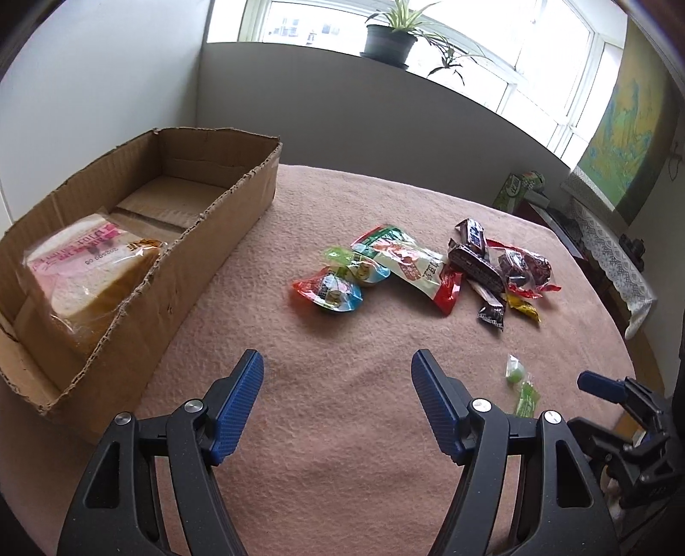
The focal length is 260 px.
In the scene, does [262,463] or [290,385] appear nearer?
[262,463]

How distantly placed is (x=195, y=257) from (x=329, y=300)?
0.275 feet

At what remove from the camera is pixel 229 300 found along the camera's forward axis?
6.32 inches

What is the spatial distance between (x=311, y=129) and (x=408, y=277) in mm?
624

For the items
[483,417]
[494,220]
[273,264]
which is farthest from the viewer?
[494,220]

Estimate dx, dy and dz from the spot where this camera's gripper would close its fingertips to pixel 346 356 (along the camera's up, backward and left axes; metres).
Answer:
(-0.009, -0.024, -0.006)

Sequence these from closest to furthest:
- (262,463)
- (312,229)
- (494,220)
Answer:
(262,463) < (312,229) < (494,220)

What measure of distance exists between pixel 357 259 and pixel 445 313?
83mm

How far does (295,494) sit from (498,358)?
176mm

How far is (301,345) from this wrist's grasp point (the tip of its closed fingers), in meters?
0.03

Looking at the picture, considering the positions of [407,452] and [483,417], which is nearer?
[483,417]

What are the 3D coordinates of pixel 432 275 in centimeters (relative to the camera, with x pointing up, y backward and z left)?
(0.7, -20.9, -7.9)

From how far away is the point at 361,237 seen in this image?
0.23 meters

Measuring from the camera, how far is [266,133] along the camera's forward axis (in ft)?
2.05

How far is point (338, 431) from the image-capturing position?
122 millimetres

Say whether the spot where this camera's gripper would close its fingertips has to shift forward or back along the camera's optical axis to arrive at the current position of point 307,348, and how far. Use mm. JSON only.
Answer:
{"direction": "forward", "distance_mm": 21}

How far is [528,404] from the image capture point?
0.15 m

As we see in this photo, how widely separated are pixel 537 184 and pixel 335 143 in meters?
0.77

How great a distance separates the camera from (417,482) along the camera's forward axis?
0.354 feet

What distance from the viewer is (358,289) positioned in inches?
7.21

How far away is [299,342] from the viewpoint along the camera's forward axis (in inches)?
6.01

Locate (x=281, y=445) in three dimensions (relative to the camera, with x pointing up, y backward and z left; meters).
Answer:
(-0.079, -0.110, 0.027)

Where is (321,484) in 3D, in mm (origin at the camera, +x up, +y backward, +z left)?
(-97, -100, 8)

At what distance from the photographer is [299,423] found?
0.396ft

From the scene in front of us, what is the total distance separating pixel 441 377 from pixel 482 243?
23.3 cm

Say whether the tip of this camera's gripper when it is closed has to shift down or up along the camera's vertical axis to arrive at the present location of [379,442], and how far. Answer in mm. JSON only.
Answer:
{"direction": "down", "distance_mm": 50}

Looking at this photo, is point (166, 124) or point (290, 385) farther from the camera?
point (166, 124)
